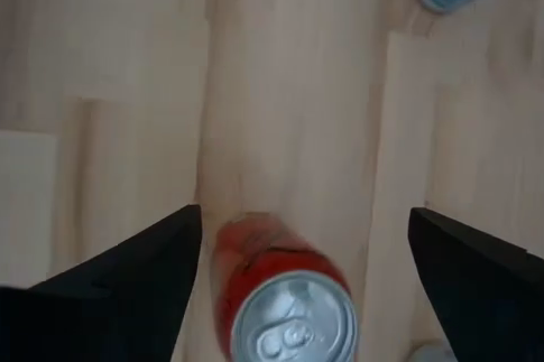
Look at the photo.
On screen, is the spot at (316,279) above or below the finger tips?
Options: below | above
below
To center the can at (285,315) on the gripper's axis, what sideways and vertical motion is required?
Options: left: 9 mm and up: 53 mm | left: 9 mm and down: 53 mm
left: 9 mm and down: 53 mm
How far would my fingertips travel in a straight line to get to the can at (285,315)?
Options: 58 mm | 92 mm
58 mm
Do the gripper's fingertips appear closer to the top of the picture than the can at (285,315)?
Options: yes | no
yes
